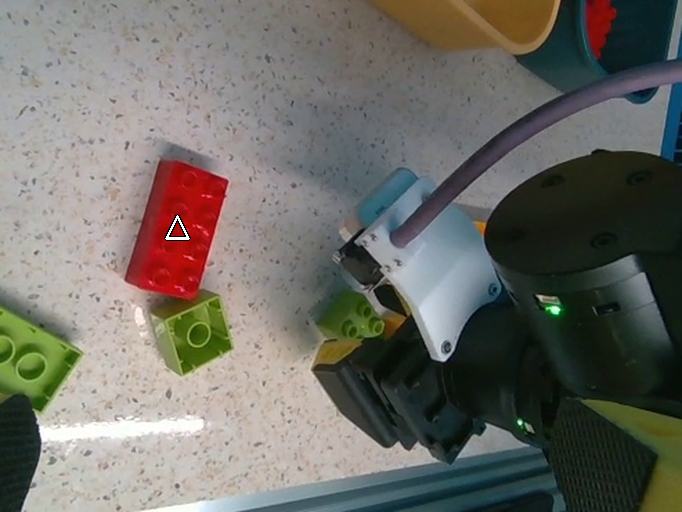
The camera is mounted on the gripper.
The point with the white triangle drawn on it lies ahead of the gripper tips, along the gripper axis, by 16.3 cm.
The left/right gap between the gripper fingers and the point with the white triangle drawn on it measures 5.7 cm left.
